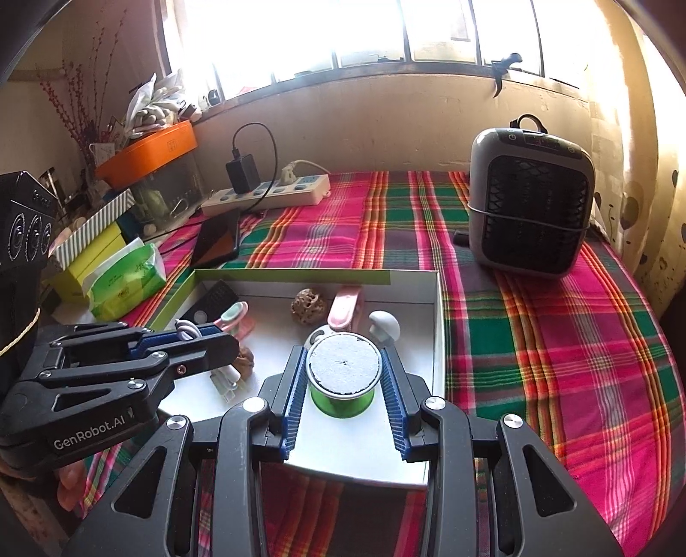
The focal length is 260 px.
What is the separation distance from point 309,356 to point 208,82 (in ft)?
2.290

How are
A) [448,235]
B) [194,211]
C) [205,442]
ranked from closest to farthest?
[205,442] → [448,235] → [194,211]

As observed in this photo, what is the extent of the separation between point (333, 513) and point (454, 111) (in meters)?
0.574

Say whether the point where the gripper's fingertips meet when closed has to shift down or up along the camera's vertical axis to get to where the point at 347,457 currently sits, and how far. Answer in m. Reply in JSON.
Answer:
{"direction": "down", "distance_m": 0.064}

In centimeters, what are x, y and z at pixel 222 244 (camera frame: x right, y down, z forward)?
(-16.4, -5.9, 33.6)

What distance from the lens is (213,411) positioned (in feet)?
0.547

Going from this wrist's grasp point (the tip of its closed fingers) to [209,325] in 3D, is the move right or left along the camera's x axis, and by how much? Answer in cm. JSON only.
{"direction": "left", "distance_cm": 8.2}

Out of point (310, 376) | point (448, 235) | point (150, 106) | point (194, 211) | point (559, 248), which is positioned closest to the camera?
point (310, 376)

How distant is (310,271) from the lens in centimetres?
21.5

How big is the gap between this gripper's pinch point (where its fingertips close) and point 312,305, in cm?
7.5

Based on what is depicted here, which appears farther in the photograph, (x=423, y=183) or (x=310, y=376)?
(x=423, y=183)

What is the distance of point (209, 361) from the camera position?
11.8 cm

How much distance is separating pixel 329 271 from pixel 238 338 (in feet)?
0.320

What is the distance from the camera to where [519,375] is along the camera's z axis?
0.481 feet

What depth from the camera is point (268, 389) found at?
89 millimetres

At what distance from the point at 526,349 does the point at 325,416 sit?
0.506ft

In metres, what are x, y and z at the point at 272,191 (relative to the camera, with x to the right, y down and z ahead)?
(-0.116, -0.163, 0.415)

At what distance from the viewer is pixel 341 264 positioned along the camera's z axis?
271mm

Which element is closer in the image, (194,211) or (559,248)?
(559,248)

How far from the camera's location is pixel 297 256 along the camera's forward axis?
0.290 m

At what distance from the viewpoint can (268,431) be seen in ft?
0.235

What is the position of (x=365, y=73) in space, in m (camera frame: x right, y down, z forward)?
(0.045, -0.403, 0.373)

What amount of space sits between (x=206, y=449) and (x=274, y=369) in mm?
127

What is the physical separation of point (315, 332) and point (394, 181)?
0.340 meters

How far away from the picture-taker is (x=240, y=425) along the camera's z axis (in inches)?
2.67

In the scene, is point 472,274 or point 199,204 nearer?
point 472,274

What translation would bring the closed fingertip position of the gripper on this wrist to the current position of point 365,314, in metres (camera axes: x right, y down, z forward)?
(0.019, -0.015, 0.083)
